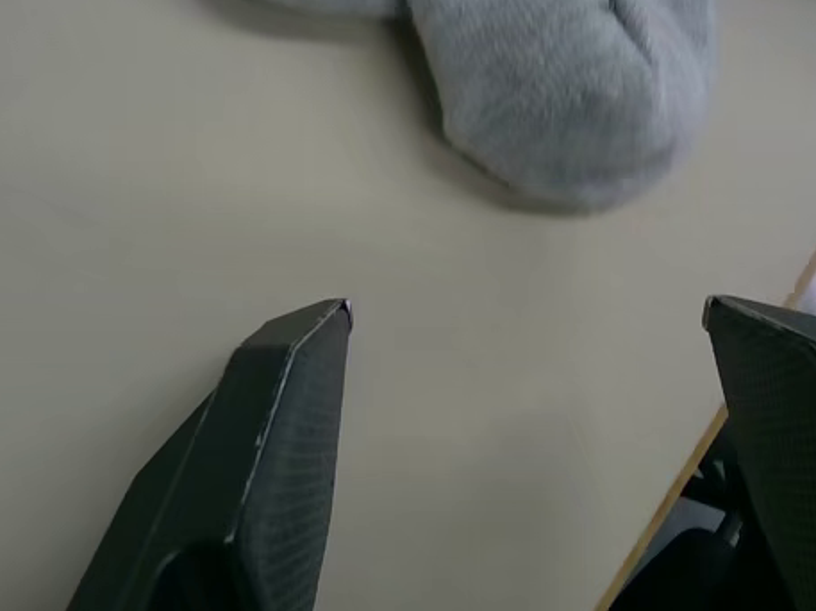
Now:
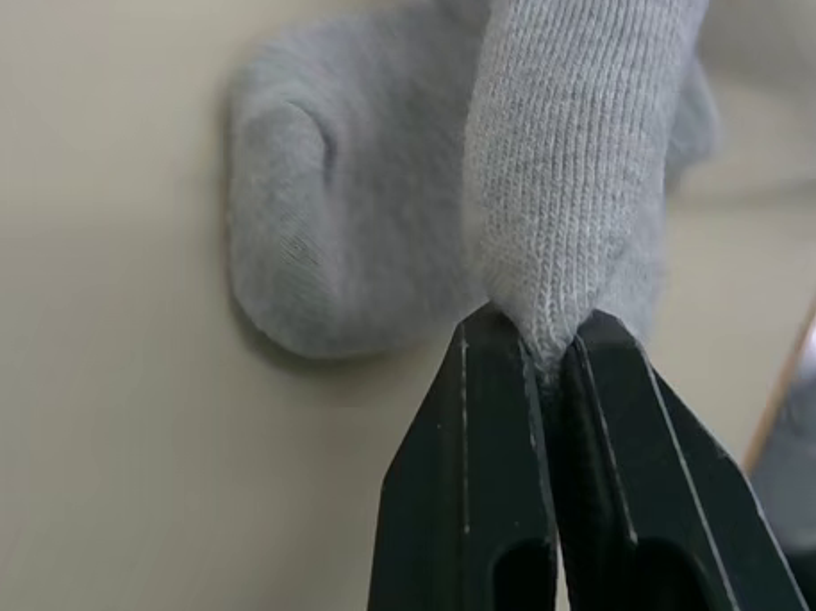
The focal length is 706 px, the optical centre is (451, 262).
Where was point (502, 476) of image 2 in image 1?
on the gripper
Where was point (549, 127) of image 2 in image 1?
out of view
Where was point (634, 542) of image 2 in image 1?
on the gripper
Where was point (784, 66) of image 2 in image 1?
out of view
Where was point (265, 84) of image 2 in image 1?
out of view
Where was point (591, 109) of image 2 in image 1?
out of view
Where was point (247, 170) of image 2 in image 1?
out of view
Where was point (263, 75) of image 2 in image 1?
out of view
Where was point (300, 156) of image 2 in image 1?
out of view
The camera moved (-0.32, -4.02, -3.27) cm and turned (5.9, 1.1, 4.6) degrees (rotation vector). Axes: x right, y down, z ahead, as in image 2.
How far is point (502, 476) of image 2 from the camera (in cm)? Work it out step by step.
Same point in image 1: it moves with the camera, so can't triangulate
Depth by eye ≈ 6.3 cm
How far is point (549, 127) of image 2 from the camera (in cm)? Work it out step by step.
Same point in image 1: out of view, so can't triangulate
Depth by eye ≈ 9.0 cm
